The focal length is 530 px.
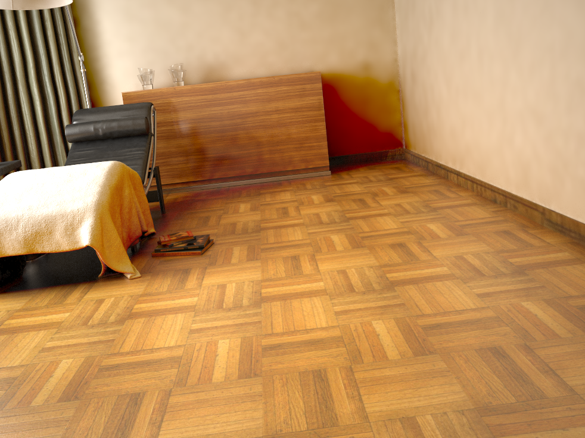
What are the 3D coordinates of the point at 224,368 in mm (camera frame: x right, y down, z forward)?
(-204, 450, 1633)

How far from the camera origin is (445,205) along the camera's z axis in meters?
3.19

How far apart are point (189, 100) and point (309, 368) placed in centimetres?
324

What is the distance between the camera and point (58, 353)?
185 cm

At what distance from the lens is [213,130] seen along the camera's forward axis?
442cm

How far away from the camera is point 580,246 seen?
2308 mm

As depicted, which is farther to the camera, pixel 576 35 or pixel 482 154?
pixel 482 154

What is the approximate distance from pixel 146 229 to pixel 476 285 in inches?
70.6

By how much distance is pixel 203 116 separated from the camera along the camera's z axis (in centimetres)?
438

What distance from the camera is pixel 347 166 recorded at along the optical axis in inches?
193

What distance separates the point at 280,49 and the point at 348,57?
63 cm

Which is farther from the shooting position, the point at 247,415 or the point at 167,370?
the point at 167,370

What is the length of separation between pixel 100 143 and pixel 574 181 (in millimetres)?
2966

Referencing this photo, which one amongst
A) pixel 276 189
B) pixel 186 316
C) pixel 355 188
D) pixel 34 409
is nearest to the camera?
pixel 34 409

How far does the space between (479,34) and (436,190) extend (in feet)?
3.52

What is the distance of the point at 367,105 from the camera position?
16.0 ft

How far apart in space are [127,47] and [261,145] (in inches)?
60.2

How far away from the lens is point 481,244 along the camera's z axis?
246 centimetres

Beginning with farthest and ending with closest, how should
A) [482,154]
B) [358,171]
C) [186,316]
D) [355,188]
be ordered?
[358,171]
[355,188]
[482,154]
[186,316]

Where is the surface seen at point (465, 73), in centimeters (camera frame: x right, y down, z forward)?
(111, -93, 331)

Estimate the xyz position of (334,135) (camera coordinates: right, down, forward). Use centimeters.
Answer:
(40, -79, 493)

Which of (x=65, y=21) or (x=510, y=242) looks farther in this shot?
(x=65, y=21)

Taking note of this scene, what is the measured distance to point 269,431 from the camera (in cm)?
133
